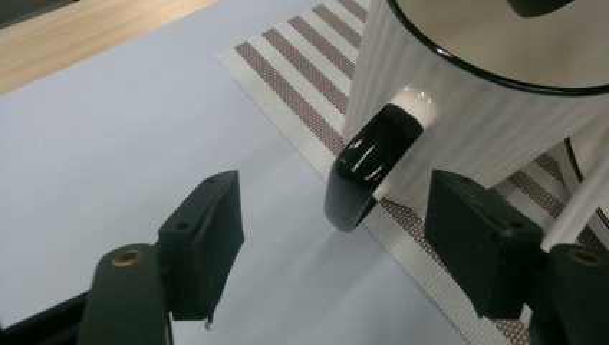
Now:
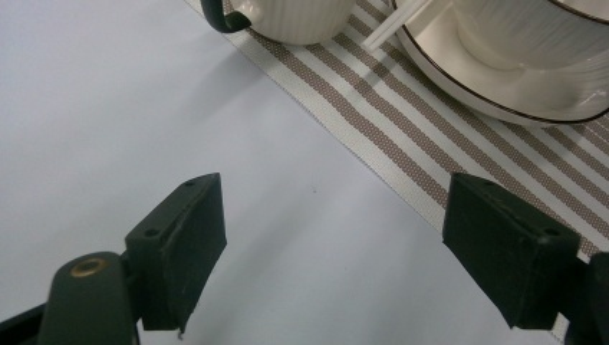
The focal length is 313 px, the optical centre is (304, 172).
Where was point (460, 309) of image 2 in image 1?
out of view
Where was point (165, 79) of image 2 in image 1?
[268, 260]
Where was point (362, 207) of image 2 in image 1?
out of view
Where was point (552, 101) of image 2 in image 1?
out of view
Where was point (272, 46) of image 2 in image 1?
[394, 207]
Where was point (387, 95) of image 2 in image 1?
hidden
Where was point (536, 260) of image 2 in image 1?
on the gripper
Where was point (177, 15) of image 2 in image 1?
[282, 163]
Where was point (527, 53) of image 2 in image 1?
out of view
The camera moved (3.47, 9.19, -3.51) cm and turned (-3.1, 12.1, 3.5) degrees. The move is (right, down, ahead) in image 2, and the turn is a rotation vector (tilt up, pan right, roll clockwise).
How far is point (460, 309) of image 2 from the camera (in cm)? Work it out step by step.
In image 1: out of view, so can't triangulate
Depth by eye ≈ 16.2 cm
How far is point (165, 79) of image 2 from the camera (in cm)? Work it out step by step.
In image 1: (268, 260)
Lens distortion: small
Without the rotation = (268, 260) rotated by (3.1, -12.1, -3.5) degrees = (205, 250)
Parallax in y = 250 − 79 = 171 px
Pixels from centre = 250 − 172 = 78 px
Depth = (focal length × move down − pixels from centre × move ahead) / parallax = (313 × 9.19 − 78 × (-3.51)) / 171 = (2876.47 − (-273.78)) / 171 = 3150.25 / 171 = 18.4 cm
